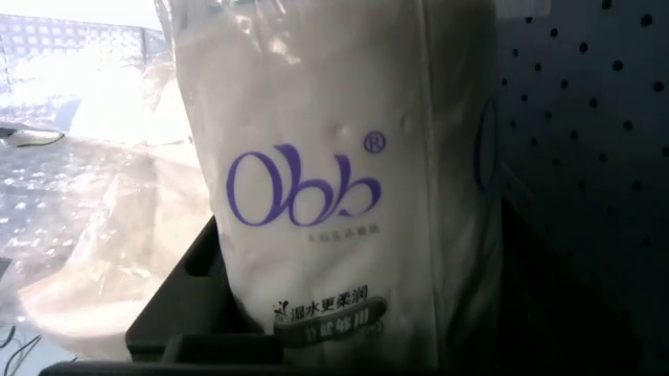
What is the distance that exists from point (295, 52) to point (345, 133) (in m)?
0.02

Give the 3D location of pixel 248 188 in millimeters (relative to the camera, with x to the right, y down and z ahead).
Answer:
(-18, 0, 72)

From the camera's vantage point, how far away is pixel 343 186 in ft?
0.23

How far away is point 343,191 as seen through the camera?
0.230 ft

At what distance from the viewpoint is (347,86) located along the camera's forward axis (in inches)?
2.58

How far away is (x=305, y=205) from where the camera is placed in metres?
0.07

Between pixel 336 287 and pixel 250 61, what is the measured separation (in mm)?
49

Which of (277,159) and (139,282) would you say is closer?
(277,159)

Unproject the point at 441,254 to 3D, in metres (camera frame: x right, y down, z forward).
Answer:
(0.023, 0.014, 0.073)

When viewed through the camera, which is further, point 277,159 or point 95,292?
point 95,292

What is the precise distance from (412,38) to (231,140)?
0.133 feet

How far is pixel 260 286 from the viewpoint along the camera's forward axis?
7.7 centimetres

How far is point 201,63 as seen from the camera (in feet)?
0.22

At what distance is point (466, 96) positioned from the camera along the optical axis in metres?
0.07

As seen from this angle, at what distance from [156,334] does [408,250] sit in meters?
0.06

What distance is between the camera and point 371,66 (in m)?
0.07

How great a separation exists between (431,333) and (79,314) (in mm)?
104

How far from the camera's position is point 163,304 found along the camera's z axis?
78 mm

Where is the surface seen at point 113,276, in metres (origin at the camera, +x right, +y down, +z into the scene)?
(-0.068, 0.027, 0.104)

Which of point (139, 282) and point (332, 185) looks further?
point (139, 282)

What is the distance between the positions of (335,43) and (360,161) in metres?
0.02
